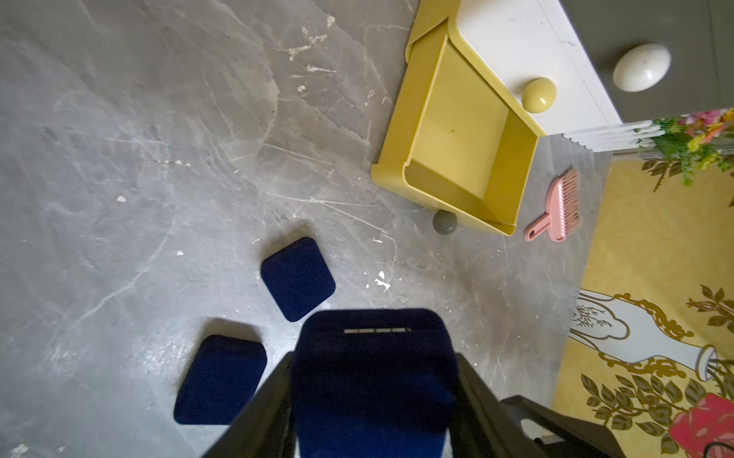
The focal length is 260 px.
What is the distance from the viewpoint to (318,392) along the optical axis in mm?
74

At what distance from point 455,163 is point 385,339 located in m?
0.30

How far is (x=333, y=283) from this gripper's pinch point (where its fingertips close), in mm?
154

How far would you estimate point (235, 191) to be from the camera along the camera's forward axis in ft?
0.70

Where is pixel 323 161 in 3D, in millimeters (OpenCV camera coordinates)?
(-45, -56, 252)

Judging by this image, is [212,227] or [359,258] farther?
[359,258]

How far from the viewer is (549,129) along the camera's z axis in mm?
311

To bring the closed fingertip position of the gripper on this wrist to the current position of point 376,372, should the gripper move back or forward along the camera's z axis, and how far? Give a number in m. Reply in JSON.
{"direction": "back", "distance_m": 0.022}

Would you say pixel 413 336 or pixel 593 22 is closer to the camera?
pixel 413 336

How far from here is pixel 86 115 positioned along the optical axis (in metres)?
0.17

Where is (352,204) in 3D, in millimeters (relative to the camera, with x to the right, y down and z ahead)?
(-18, -18, 274)

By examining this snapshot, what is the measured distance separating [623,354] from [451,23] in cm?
77.2

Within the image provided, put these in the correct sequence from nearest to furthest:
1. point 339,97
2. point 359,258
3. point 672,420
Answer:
point 339,97 < point 359,258 < point 672,420

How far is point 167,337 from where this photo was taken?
200 millimetres

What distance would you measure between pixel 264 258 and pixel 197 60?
15.4 centimetres

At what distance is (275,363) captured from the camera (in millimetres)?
247

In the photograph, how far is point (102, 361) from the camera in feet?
0.59

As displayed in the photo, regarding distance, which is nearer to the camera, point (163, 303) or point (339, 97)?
point (163, 303)

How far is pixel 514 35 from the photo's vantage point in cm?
21.0

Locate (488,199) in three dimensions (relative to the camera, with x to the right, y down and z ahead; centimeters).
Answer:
(17.4, -3.1, 37.4)

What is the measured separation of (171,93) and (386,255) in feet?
0.78

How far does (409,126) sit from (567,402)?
0.79m

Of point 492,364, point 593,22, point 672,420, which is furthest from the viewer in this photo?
point 672,420

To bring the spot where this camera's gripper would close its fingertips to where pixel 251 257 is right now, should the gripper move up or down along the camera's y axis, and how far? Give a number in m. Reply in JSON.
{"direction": "up", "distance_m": 0.021}

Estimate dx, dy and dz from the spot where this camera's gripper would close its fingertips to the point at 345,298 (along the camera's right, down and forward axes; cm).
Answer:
(-2.6, 2.8, 18.6)

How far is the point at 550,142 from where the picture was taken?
18.93 inches

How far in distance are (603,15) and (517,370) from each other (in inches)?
21.16
